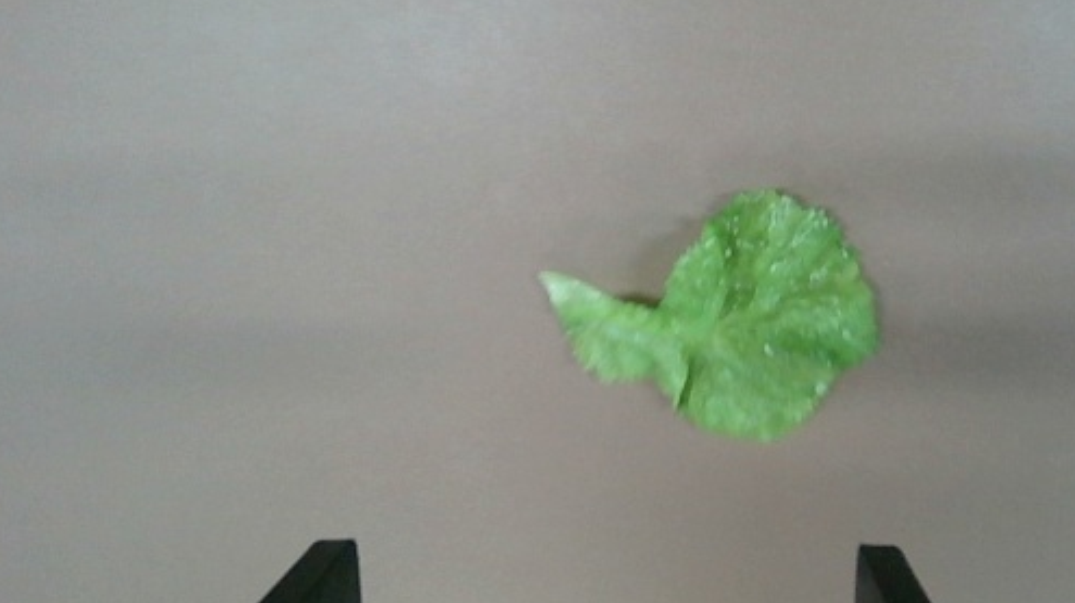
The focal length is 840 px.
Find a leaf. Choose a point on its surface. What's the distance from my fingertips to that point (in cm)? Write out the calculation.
Where the fingertips would meet: at (607, 591), depth ≈ 16.4 cm
Leaf: at (763, 317), depth ≈ 42.8 cm
Ahead = object depth − fingertip depth = 42.8 − 16.4 = 26.4 cm
Right of the fingertips ≈ 6.2 cm
Down from the fingertips ≈ -4.0 cm
Distance = √(ahead² + right² + down²) = √(26.4² + 6.2² + (-4.0)²) = 27.4 cm
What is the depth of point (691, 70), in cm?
41.4
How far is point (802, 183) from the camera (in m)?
0.423
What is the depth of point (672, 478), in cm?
46.3
